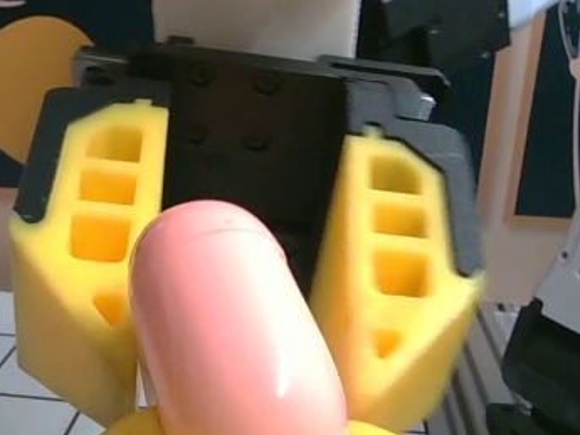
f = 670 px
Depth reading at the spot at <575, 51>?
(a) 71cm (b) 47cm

(a) 71cm

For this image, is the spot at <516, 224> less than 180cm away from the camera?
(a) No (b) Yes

(b) Yes

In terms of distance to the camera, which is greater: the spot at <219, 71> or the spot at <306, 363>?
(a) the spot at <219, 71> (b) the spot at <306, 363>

(a) the spot at <219, 71>

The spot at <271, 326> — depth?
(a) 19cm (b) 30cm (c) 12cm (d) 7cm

(d) 7cm

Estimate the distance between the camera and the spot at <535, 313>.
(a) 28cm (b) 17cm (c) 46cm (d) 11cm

(c) 46cm

